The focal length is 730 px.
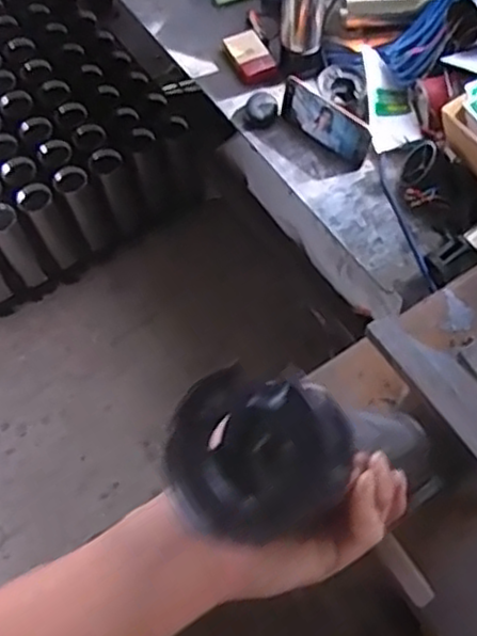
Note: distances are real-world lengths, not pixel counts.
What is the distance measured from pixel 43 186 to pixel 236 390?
4.164ft

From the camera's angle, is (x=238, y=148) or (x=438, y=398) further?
(x=238, y=148)

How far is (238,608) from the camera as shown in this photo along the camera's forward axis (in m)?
1.35

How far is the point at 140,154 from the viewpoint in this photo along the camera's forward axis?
154.6 centimetres

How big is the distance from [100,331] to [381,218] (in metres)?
0.87

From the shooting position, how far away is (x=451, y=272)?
0.94 metres

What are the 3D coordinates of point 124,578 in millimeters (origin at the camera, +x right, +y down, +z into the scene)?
(-50, 118, 363)

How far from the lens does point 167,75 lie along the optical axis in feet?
6.48

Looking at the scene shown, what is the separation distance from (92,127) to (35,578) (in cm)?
133.3

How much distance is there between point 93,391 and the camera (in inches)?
68.10

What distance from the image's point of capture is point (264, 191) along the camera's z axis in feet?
5.16

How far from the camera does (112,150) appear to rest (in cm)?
155.1

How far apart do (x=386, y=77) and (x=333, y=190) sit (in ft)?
0.70

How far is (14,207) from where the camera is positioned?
4.883 ft

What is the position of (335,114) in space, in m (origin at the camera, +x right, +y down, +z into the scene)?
(0.150, -0.314, 1.089)

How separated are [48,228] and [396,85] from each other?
2.675ft

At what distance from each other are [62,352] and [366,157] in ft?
3.02

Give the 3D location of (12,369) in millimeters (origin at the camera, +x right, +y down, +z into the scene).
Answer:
(-486, 103, 1712)

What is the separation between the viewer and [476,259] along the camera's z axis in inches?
36.69
